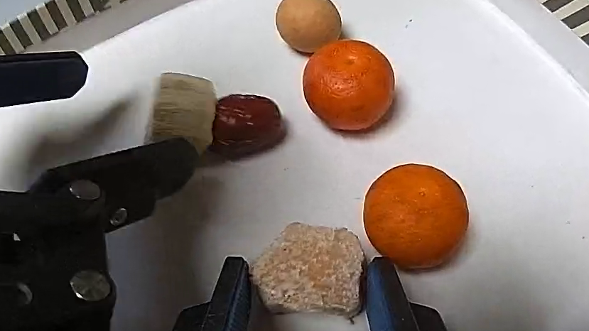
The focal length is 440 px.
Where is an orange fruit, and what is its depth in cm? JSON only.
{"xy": [417, 219], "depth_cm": 11.6}
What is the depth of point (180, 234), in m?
0.14
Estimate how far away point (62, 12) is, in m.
0.17
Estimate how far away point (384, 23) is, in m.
0.19
